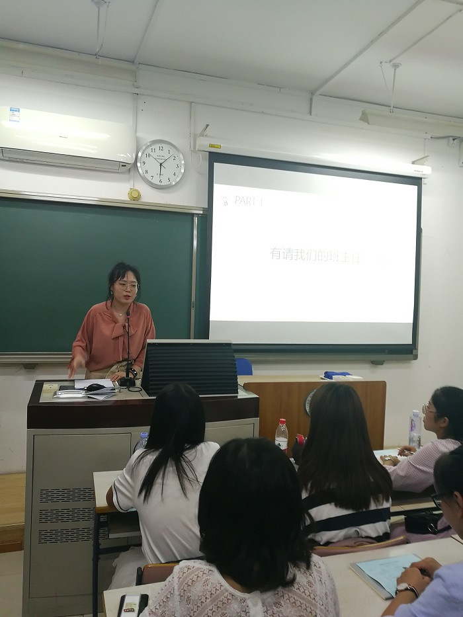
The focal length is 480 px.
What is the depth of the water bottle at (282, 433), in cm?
225.0
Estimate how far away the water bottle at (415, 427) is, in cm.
254.5
